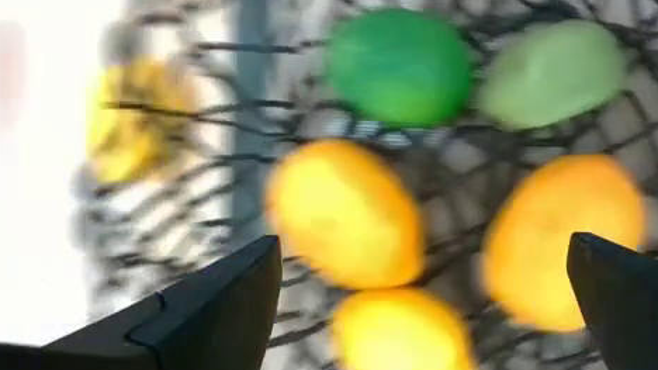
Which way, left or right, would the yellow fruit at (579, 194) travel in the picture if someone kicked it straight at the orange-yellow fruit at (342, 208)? Left.
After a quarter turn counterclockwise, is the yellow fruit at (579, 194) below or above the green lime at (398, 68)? Above.
